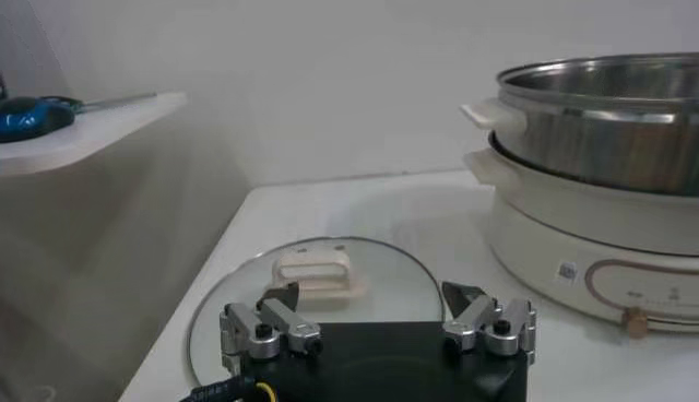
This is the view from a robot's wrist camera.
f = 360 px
How much deeper does the lid at <329, 290> sit in the image than the steamer at <595, 207>?
8.3 centimeters
How much deeper does the spot at <443, 54> sit in the image than the spot at <173, 318>?
22.6 centimeters
How much deeper does the spot at <347, 77> sit in the image than the spot at <70, 125>?
25.4 centimeters
How much distance lies between the spot at <70, 125> and the steamer at <595, 207>, point to point?
54.4 centimeters
Estimate how far from the lens the spot at <389, 40> is.
62.7 centimeters
is the camera less than 100 centimeters away from the spot at <70, 93>
Answer yes or no.
yes
